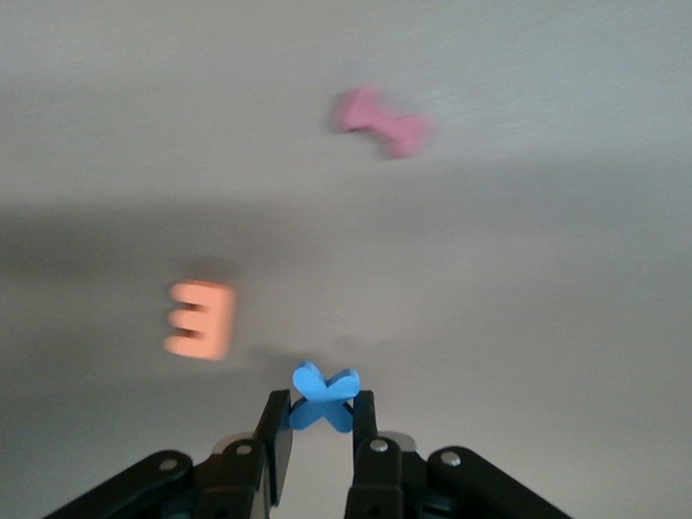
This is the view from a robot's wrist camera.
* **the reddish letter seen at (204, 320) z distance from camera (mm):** 173
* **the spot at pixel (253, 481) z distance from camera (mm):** 98
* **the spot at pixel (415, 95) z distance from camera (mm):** 169
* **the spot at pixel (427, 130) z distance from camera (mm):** 173
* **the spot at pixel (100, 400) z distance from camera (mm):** 184
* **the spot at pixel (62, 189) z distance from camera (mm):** 163
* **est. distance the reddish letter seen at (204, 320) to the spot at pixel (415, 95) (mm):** 126
